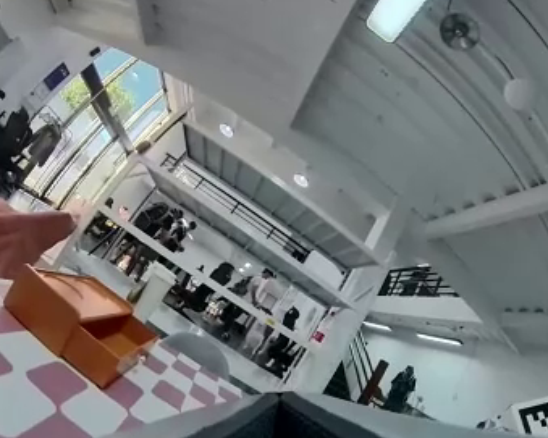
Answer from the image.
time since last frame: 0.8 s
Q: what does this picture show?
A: a tilted shot of an orange-brown box with an open drawer on a checkered surface, inside a large white workspace with people in the background.
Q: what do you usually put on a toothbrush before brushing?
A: toothpaste
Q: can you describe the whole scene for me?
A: it's a tilted view of a big white indoor space with a high ceiling, bright lights and an upper level with railings. an orange-brown box with an open drawer sits on a checkered surface in the lower left, with part of a hand next to it. several people are gathered in the background, and there are large windows at the upper left.
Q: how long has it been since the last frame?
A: 0.8 seconds
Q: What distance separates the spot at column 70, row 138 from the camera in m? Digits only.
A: 4.27
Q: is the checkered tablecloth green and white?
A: no, it's pinkish-red and white
